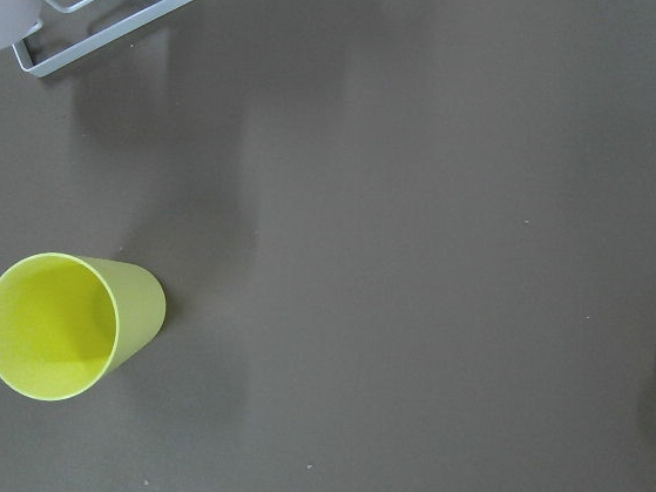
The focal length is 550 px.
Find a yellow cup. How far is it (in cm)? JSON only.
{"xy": [65, 327], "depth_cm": 33.9}
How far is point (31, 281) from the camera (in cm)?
30.9
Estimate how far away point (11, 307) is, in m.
0.300
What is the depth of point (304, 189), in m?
0.357
